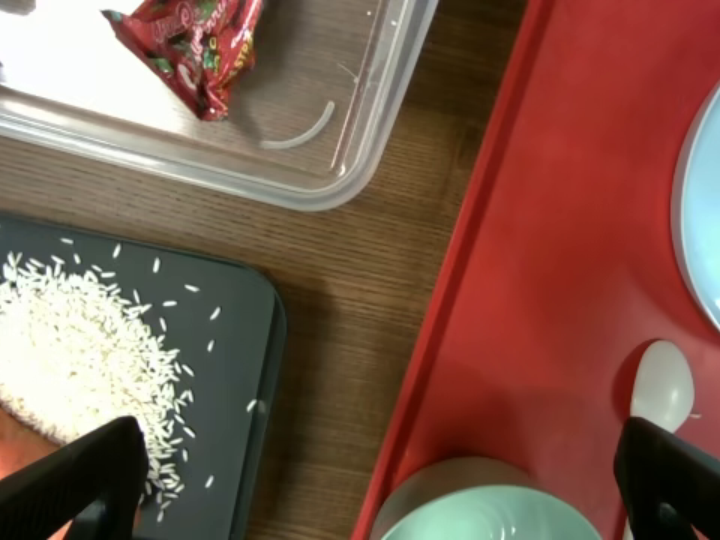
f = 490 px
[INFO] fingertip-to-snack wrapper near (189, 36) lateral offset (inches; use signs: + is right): -3
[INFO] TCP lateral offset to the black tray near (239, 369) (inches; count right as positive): -3
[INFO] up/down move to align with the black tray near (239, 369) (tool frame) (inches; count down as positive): 3
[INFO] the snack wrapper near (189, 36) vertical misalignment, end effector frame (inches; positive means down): -3
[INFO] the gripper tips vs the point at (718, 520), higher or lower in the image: higher
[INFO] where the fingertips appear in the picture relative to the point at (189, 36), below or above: below
